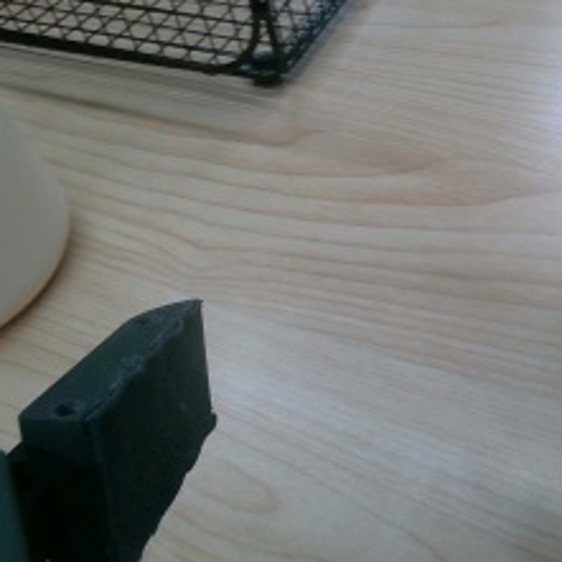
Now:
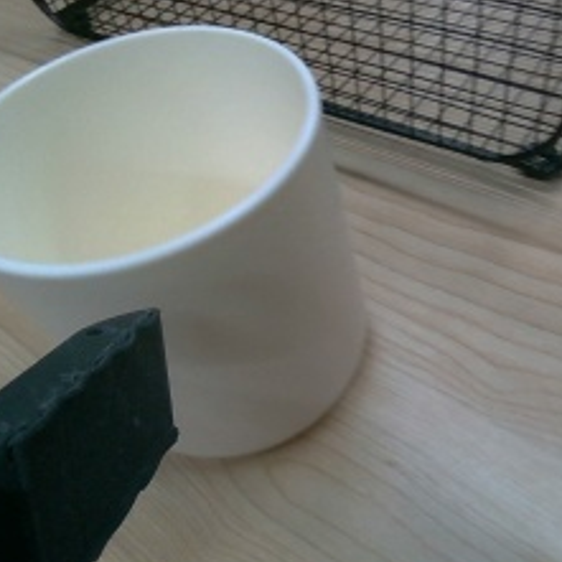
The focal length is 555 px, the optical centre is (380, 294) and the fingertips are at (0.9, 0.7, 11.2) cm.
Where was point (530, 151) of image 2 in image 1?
[239, 59]
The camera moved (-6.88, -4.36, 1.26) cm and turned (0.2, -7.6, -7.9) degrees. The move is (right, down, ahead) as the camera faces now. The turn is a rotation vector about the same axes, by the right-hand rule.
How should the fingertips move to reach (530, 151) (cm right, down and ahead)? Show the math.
Same point in image 1: (239, 59)
Lens distortion: small
Without the rotation = (239, 59) rotated by (-0.2, 7.6, 7.9) degrees = (348, 54)
Parallax in x = 348 - 530 = -182 px
Pixels from centre = 348 - 380 = -32 px
Depth = (focal length · move right - pixels from centre · move ahead) / parallax = (555 · (-6.88) - (-32) · 1.26) / (-182) = (-3818.4 - (-40.32)) / (-182) = -3778.08 / (-182) = 20.8 cm
Right of the camera = (x - centre x) · depth / focal length = (530 - 380) · 20.8 / 555 = 5.6 cm
Down from the camera = (y - centre y) · depth / focal length = (151 - 294) · 20.8 / 555 = -5.4 cm
From the fingertips = (right, down, depth) - fingertips = (5.6, -5.4, 20.8) - (0.9, 0.7, 11.2) = (4.7, -6.1, 9.6) cm
Between the fingers? no
